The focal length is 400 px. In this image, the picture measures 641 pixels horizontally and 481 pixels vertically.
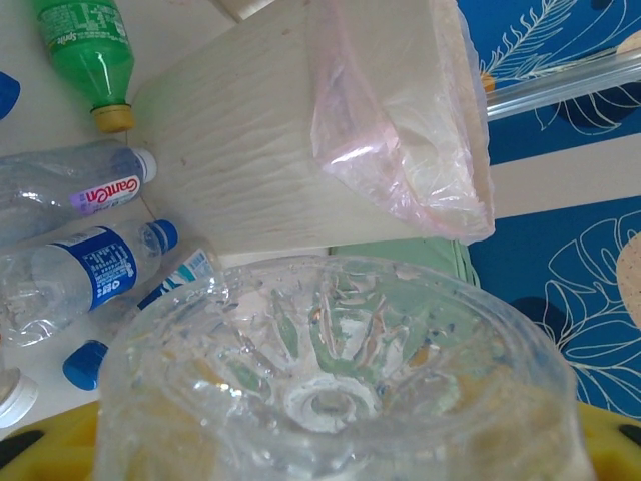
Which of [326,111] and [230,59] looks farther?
[230,59]

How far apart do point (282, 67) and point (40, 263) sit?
20.8 centimetres

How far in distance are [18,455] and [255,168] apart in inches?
10.38

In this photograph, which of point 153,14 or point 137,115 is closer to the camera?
point 137,115

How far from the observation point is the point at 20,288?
240mm

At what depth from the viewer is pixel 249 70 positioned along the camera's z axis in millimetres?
294

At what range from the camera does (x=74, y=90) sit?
1.110ft

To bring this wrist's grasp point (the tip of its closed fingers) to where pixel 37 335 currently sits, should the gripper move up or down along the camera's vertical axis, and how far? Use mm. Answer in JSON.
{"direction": "down", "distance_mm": 25}

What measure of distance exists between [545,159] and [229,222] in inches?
25.04

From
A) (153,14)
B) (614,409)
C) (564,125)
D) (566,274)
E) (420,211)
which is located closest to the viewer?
(420,211)

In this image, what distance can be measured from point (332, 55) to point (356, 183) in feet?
0.278

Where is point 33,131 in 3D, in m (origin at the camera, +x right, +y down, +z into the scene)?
(-0.225, -0.084, 0.304)

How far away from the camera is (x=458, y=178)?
0.252 metres

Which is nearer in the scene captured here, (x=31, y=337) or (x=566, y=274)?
(x=31, y=337)

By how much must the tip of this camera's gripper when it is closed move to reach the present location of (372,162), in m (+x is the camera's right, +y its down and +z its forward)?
(0.032, -0.086, 0.168)

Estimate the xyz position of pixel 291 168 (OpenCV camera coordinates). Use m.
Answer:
(-0.022, -0.053, 0.293)

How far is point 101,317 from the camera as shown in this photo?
29.8cm

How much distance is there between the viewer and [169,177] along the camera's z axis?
13.98 inches

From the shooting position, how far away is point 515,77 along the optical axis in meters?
0.739

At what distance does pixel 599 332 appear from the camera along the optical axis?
619 millimetres

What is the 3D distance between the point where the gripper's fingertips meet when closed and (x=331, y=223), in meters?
0.239

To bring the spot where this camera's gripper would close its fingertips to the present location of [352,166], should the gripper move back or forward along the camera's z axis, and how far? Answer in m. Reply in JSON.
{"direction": "forward", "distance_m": 0.173}

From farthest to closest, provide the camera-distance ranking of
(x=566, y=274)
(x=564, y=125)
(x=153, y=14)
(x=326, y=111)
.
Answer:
(x=564, y=125) > (x=566, y=274) > (x=153, y=14) > (x=326, y=111)

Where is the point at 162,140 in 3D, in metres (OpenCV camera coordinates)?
(-0.141, -0.088, 0.349)

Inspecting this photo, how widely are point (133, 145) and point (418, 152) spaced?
0.270m

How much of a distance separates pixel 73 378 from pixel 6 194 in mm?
134

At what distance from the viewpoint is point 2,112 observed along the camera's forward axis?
0.258 metres
